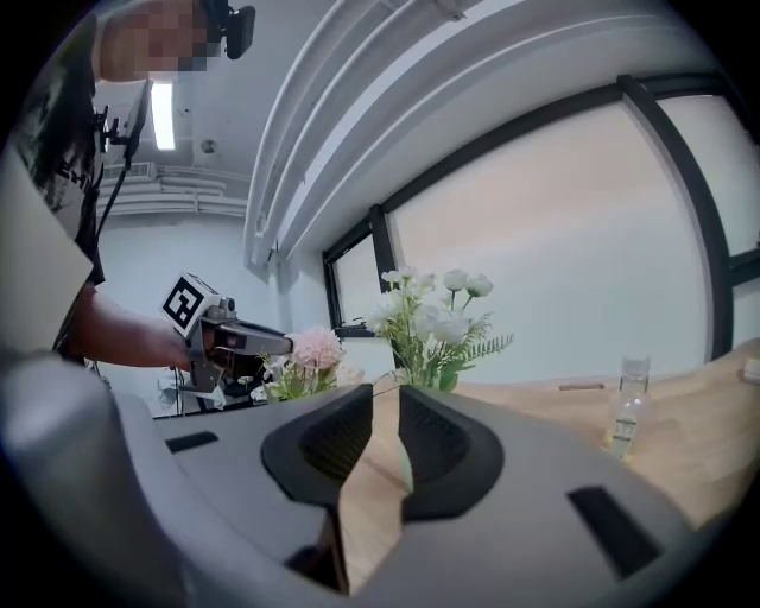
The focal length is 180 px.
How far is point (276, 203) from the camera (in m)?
1.161
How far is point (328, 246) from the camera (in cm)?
172.9
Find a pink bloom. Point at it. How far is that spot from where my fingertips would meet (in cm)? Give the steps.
Where the fingertips would meet: at (372, 385), depth ≈ 10.7 cm
Pink bloom: at (317, 349), depth ≈ 23.5 cm
Forward = object depth − fingertip depth = 23.5 − 10.7 = 12.8 cm
Right of the fingertips ≈ -8.3 cm
Down from the fingertips ≈ 1.4 cm
Straight-line distance = √(forward² + right² + down²) = √(12.8² + (-8.3)² + 1.4²) = 15.3 cm
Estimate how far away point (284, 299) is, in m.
2.128
